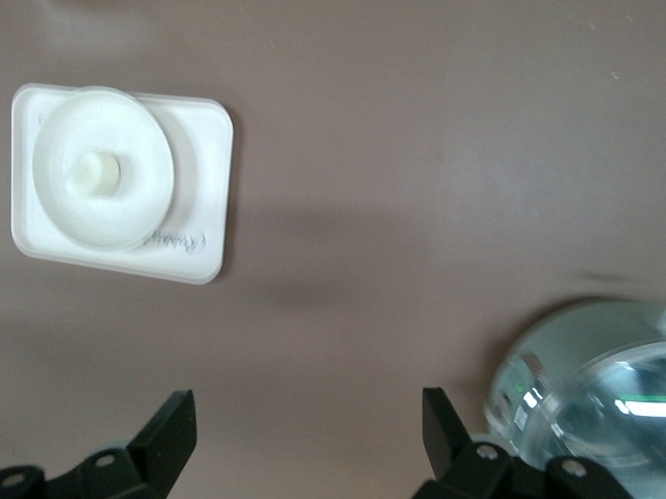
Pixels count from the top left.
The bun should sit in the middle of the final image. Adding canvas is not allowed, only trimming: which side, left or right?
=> Right.
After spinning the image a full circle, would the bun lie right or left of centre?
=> Left.
